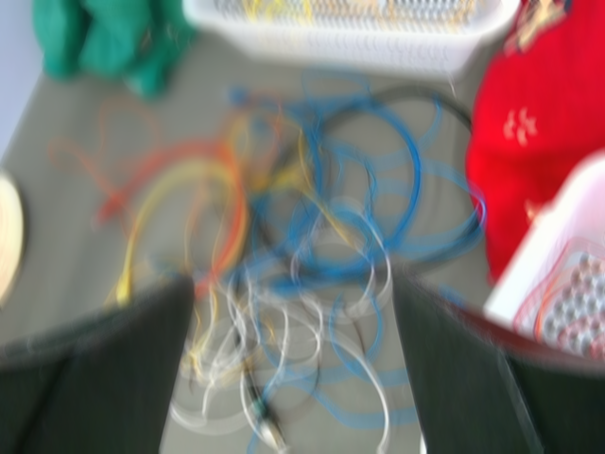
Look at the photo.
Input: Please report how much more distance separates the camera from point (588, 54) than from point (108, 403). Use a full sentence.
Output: From the viewpoint, point (588, 54) is farther than point (108, 403) by approximately 19.1 cm.
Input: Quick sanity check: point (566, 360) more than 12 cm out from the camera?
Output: No.
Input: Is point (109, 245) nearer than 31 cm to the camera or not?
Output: No.
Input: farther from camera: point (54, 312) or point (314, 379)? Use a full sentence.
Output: Of point (54, 312) and point (314, 379), the more distant from the viewpoint is point (54, 312).
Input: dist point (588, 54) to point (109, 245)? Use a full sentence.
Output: The estimated distance from point (109, 245) to point (588, 54) is 53.6 cm.
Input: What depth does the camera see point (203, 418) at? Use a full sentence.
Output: From where the picture was taken, point (203, 418) is about 38.0 cm away.
